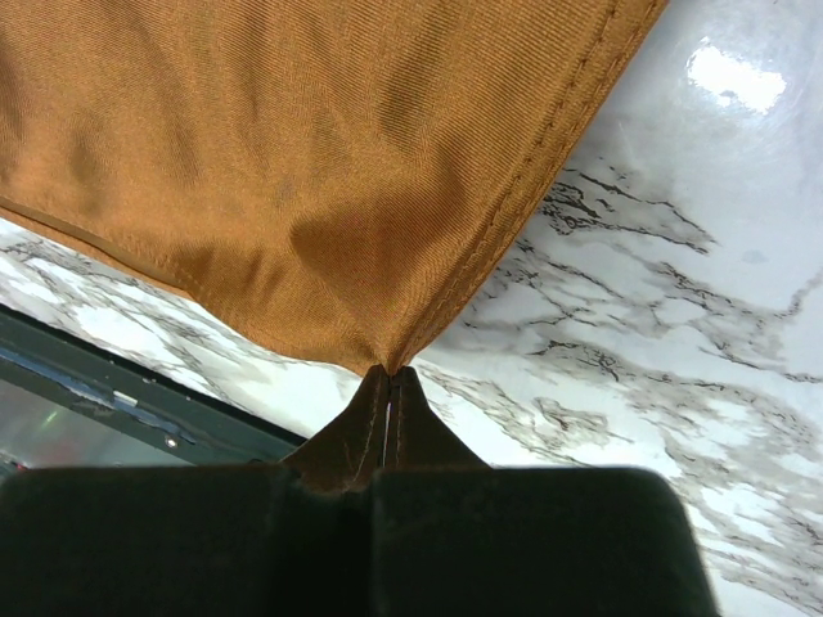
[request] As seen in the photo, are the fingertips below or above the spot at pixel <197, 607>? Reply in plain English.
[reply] The fingertips appear above the spot at pixel <197, 607> in the photo.
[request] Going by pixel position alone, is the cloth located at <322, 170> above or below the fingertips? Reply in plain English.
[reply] The cloth located at <322, 170> appears above the fingertips in the photo.
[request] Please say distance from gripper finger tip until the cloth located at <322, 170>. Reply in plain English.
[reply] Close to 0.062 m.
